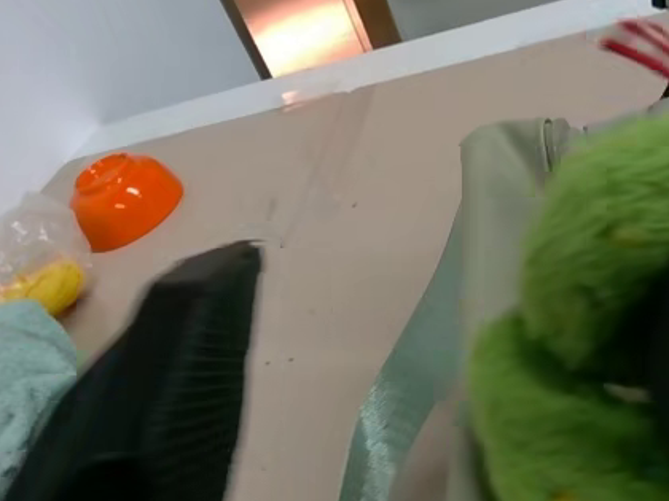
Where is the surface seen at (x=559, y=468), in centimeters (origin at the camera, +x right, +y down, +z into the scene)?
(3.0, 3.0, 8.4)

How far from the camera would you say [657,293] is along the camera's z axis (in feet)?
0.257

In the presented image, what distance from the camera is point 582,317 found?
8.4 cm

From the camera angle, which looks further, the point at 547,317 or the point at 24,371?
the point at 24,371

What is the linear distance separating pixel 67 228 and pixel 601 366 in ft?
1.557

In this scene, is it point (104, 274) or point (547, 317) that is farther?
point (104, 274)

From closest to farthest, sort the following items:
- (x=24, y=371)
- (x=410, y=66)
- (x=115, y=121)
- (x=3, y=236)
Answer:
1. (x=24, y=371)
2. (x=3, y=236)
3. (x=410, y=66)
4. (x=115, y=121)

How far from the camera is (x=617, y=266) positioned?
7.7cm

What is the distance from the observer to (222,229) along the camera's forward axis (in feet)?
1.726

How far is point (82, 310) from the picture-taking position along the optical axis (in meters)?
0.511

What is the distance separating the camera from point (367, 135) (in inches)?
21.83

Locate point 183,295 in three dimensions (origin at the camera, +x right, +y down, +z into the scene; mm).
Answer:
(-19, 5, 80)

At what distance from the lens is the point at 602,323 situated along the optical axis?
8.3 centimetres

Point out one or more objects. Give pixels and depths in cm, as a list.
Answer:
- keychain (622,318): 8.2 cm

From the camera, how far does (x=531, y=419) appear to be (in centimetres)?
8.8

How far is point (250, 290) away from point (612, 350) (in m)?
0.052

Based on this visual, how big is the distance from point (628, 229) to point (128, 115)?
919mm
